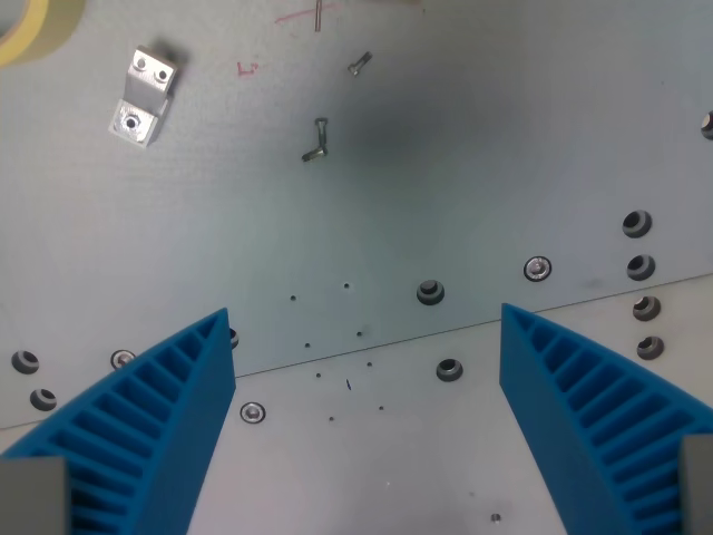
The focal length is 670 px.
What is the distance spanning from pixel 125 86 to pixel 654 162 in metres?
0.251

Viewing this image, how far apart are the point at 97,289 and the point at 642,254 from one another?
0.280 meters

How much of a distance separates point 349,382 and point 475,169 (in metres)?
0.137

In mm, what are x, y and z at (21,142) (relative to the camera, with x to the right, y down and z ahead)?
(-158, -62, 318)

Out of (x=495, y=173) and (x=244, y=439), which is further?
(x=244, y=439)

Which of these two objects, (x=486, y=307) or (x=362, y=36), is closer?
(x=362, y=36)

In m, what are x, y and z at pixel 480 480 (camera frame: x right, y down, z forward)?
(0.072, 0.123, 0.405)

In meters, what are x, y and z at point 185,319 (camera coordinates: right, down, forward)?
(-0.093, 0.024, 0.358)

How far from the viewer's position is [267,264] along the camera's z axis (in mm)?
347

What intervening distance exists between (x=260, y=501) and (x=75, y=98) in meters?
0.249

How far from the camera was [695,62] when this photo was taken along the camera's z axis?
0.308 m

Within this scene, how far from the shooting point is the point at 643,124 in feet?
1.048

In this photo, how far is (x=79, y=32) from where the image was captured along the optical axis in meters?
0.299

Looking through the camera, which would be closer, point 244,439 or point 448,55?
point 448,55

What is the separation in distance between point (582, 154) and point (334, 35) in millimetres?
130

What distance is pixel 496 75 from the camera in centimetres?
31.0

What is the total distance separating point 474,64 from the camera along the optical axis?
0.307m

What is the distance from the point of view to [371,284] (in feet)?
1.156

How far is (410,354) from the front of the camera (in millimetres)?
370

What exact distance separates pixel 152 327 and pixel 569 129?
234 millimetres

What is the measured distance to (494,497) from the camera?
0.410 meters
